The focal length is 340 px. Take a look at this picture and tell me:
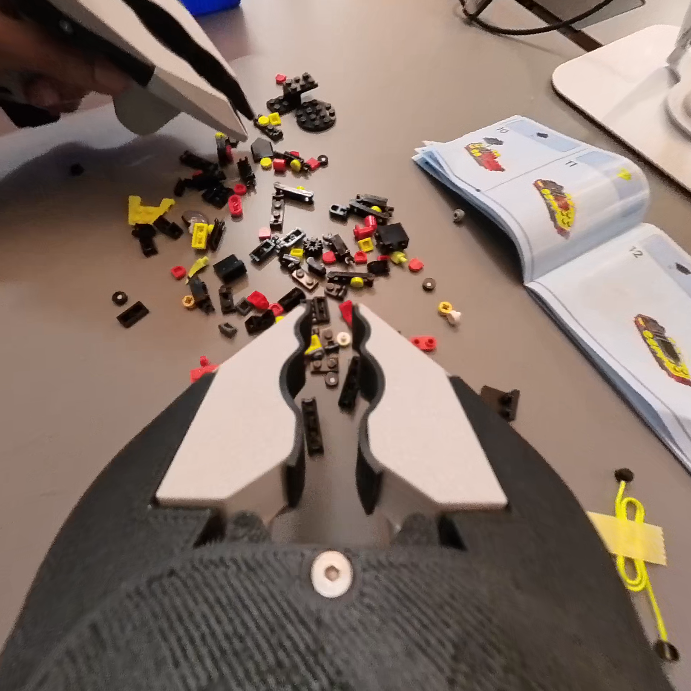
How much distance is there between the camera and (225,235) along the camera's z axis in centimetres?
22.4

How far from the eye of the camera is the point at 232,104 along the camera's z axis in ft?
0.698

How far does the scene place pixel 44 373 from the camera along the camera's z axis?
0.610 feet

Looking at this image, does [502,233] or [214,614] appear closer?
[214,614]

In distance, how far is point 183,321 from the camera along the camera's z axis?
20.1 centimetres

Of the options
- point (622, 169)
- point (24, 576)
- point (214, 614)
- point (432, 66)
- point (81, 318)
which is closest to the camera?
point (214, 614)

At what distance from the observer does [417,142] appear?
26.3 centimetres

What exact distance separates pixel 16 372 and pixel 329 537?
0.192 meters

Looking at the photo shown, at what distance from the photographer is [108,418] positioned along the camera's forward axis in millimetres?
179

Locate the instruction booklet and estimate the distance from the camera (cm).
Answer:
[589, 248], 22.8 cm

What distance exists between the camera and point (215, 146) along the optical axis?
0.254 meters

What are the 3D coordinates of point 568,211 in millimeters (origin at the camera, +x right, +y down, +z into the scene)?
(136, -82, 213)

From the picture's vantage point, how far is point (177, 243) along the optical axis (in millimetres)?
221

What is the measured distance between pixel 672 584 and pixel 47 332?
34.3 centimetres

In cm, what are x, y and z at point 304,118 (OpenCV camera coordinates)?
(-3.2, -17.7, 26.1)

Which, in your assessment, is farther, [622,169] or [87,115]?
[87,115]

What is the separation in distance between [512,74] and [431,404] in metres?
0.349

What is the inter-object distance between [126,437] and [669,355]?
299 millimetres
